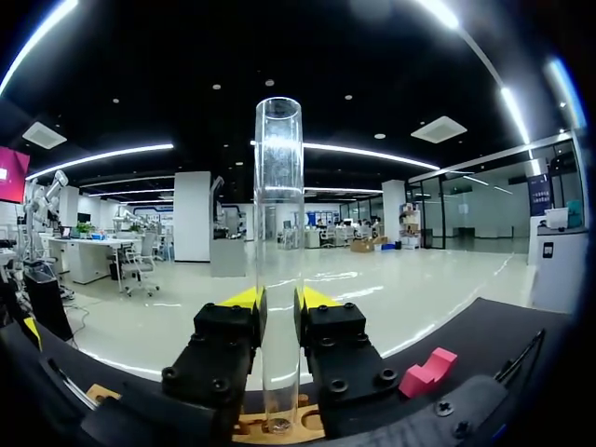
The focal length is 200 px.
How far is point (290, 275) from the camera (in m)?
0.09
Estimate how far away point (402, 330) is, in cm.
138.2
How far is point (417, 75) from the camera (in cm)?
193.6
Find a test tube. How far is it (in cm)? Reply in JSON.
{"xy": [277, 132], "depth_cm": 9.0}
